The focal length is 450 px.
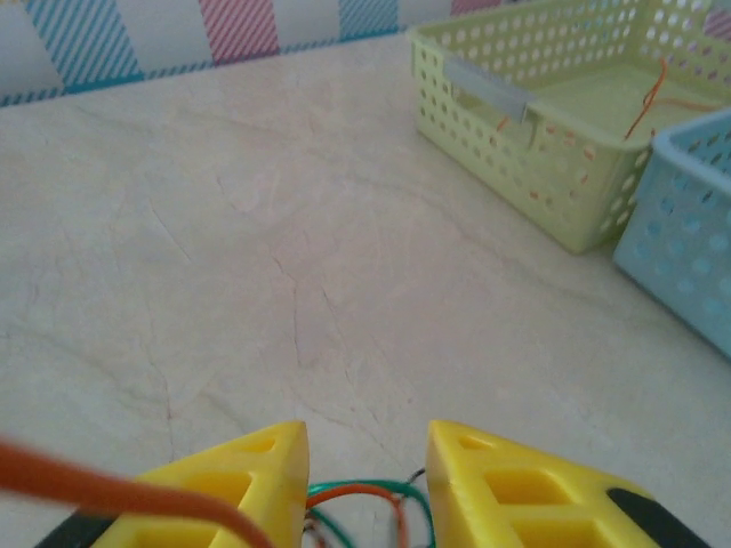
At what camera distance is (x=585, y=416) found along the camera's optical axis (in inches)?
8.27

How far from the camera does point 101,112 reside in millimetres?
445

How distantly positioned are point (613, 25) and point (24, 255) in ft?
1.79

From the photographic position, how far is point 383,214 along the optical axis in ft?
1.04

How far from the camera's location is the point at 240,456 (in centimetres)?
7.6

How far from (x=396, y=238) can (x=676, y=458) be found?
0.19m

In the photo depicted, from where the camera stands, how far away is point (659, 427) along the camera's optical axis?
20.5 centimetres

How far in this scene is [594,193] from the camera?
9.69 inches

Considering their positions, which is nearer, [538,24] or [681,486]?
[681,486]

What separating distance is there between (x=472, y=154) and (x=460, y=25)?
0.12 m

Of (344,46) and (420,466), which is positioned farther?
(344,46)

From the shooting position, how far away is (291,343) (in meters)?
0.24

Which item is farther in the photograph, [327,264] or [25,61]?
[25,61]

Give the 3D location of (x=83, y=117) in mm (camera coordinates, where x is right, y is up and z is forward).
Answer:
(-272, 156, 438)

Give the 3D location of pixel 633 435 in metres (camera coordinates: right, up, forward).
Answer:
(0.125, -0.073, 0.203)

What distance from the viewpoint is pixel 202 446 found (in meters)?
0.20

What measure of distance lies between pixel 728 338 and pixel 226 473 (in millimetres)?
251

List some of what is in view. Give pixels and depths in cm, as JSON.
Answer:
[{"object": "pale marbled table", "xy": [287, 227], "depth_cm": 31.2}]
